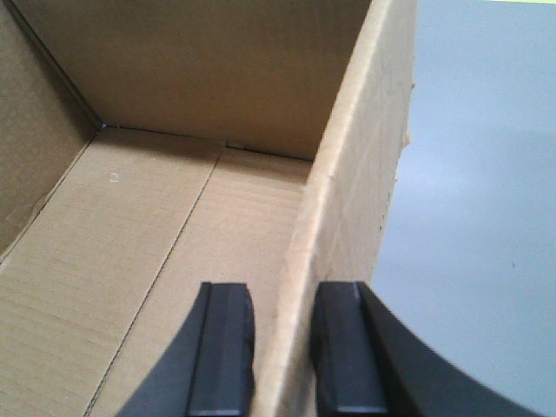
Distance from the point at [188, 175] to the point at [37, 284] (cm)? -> Straight line: 14.3 centimeters.
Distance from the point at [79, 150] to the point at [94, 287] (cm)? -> Straight line: 14.9 centimeters.
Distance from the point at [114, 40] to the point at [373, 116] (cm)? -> Straight line: 24.8 centimeters.
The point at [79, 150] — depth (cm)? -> Looks like 40.8 centimeters.
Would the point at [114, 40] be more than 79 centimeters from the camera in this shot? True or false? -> false
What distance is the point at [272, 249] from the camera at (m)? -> Approximately 0.316 meters.
